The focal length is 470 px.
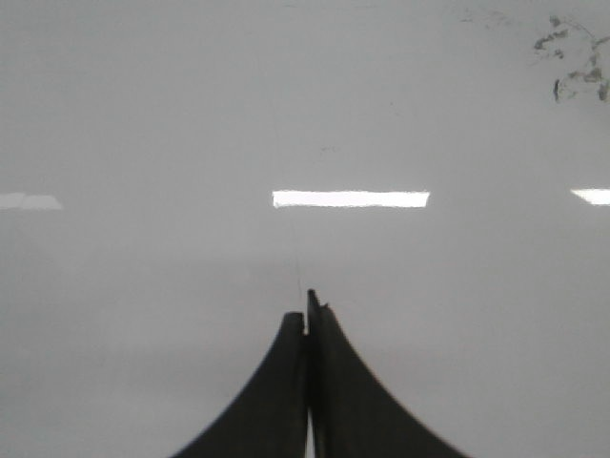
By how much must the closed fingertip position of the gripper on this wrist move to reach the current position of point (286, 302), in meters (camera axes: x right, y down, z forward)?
(-0.013, 0.024, 0.192)

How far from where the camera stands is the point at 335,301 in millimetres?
304

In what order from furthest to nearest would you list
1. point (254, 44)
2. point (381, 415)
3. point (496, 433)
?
point (254, 44), point (496, 433), point (381, 415)

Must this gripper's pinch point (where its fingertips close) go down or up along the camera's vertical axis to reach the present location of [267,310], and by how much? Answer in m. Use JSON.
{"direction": "down", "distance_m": 0.029}

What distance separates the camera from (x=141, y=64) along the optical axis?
334mm

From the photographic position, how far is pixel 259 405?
0.07m

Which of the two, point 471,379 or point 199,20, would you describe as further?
point 199,20

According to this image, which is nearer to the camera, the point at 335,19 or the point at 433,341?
the point at 433,341

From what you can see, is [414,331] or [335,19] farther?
[335,19]

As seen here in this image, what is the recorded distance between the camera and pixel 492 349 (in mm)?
298

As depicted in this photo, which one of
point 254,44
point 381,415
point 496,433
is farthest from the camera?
point 254,44

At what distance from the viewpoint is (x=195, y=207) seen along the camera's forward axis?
1.059 feet

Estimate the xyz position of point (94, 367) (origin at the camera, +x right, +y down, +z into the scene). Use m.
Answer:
(-0.133, 0.096, 0.304)

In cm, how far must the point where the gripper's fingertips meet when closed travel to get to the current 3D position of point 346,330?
19.1

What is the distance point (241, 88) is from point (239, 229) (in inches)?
3.87

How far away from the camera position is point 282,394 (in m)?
0.08

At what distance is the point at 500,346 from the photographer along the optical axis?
0.978ft

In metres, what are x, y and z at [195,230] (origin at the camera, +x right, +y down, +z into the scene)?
(-0.073, 0.009, 0.322)

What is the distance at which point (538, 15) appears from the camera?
12.96 inches

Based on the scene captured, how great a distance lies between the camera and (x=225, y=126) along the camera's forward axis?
32.5 cm

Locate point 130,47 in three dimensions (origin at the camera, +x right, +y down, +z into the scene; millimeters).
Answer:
(-122, -121, 336)

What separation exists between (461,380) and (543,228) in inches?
4.36

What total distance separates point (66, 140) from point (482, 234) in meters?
0.29

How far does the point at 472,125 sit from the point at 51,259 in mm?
298

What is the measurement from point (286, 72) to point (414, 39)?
0.09m

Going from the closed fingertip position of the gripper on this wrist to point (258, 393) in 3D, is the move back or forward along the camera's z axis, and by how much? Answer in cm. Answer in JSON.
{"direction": "back", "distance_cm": 3.9}

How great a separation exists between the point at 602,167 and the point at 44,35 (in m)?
0.40
